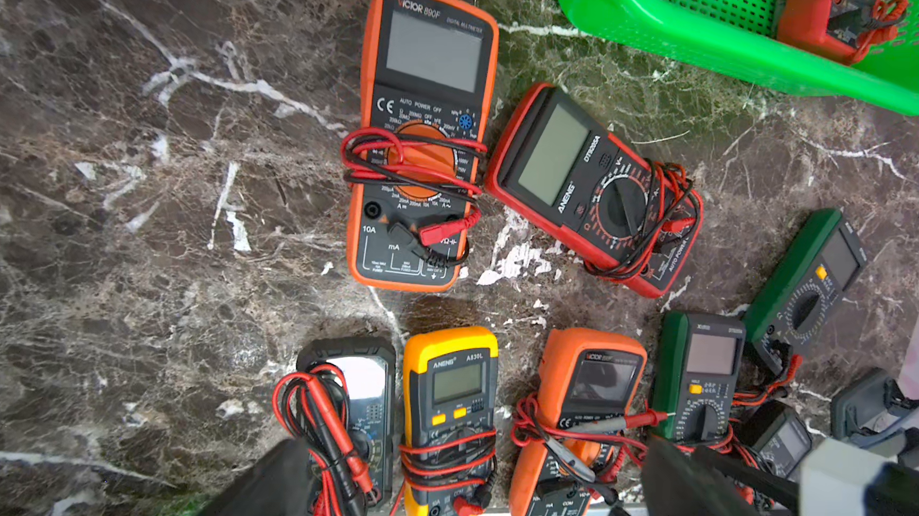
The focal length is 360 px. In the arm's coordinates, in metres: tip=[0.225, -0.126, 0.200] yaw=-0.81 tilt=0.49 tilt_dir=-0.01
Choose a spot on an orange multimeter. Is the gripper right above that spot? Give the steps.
Orange multimeter: at (426, 135)
Going straight down, the gripper lands at: (389, 299)
Offset right in the picture ~ 0.020 m
Offset up in the picture ~ 0.105 m
Picture right, in the arm's axes = (cos(yaw), sin(yaw)) = (cos(-0.81), sin(-0.81)) = (0.689, -0.724)
Picture up, in the arm's axes = (-sin(yaw), cos(yaw)) = (0.724, 0.689)
Move = offset right * picture right + offset up * picture up = 0.020 * (0.689, -0.724) + 0.105 * (0.724, 0.689) = (0.090, 0.058) m
Goal = tip + move = (0.225, -0.126) + (0.090, 0.058) = (0.315, -0.068) m
Distance to move = sqrt(0.090**2 + 0.058**2) = 0.107 m
Lined up (within 0.02 m)? 0.107 >= 0.02, so no
